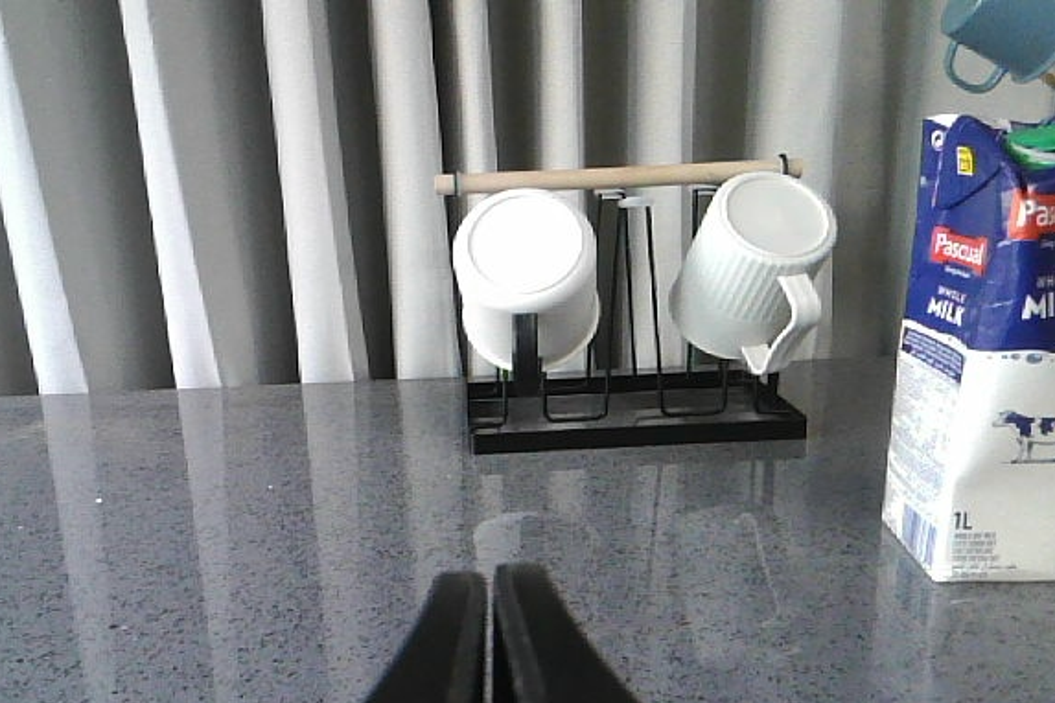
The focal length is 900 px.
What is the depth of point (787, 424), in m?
0.595
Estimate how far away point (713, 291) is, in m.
0.559
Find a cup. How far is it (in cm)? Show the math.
Location: (742, 302)
Endpoints: (720, 356), (800, 182)
Apparent size = sqrt((800 - 720)**2 + (356 - 182)**2) = 192 px
Actual size ~ 11.7 cm
Depth = focal length * actual size / apparent size = 900 * 11.7 / 192 = 54.8 cm
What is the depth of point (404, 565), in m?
0.445
